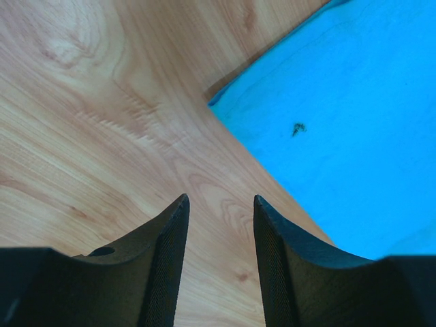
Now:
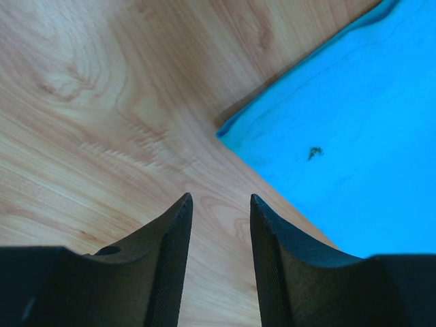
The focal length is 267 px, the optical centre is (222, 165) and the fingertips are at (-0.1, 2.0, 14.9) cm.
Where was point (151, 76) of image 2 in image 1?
[147, 48]
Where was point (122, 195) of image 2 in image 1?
[114, 168]
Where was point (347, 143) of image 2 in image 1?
[327, 120]
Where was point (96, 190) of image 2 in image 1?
[89, 162]
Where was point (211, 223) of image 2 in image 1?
[199, 203]
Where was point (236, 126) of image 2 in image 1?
[225, 97]
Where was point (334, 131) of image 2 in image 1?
[315, 108]
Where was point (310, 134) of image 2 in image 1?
[293, 110]
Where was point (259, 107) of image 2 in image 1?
[246, 80]
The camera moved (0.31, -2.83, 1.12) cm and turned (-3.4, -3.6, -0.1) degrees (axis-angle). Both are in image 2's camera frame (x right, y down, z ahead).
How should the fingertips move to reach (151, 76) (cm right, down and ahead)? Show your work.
In image 1: (147, 48)
Lens distortion: small
Corrected for the turn = (147, 48) rotated by (3.4, 3.6, 0.1) degrees = (163, 30)
Parallax in y = 30 - 76 = -46 px
Pixels from centre = 30 - 165 = -135 px
Depth = (focal length * move down - pixels from centre * move ahead) / parallax = (267 * (-2.83) - (-135) * 1.12) / (-46) = (-755.61 - (-151.2)) / (-46) = -604.41 / (-46) = 13.1 cm
Right of the camera = (x - centre x) * depth / focal length = (151 - 222) * 13.1 / 267 = -3.5 cm
Down from the camera = (y - centre y) * depth / focal length = (76 - 165) * 13.1 / 267 = -4.4 cm
From the fingertips = (right, down, depth) - fingertips = (-3.5, -4.4, 13.1) - (-0.1, 2.0, 14.9) = (-3.4, -6.4, -1.8) cm
Would the fingertips close on that exact spot? no
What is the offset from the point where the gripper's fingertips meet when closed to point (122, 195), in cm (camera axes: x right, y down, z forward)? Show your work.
In image 1: (114, 168)
Lens distortion: small
Corrected for the turn = (114, 168) rotated by (3.4, 3.6, 0.1) degrees = (133, 152)
Parallax in y = 152 - 195 = -43 px
Pixels from centre = 152 - 165 = -13 px
Depth = (focal length * move down - pixels from centre * move ahead) / parallax = (267 * (-2.83) - (-13) * 1.12) / (-43) = (-755.61 - (-14.56)) / (-43) = -741.05 / (-43) = 17.2 cm
Right of the camera = (x - centre x) * depth / focal length = (122 - 222) * 17.2 / 267 = -6.4 cm
Down from the camera = (y - centre y) * depth / focal length = (195 - 165) * 17.2 / 267 = 1.9 cm
From the fingertips = (right, down, depth) - fingertips = (-6.4, 1.9, 17.2) - (-0.1, 2.0, 14.9) = (-6.3, -0.1, 2.3) cm
Would the fingertips close on that exact spot? no
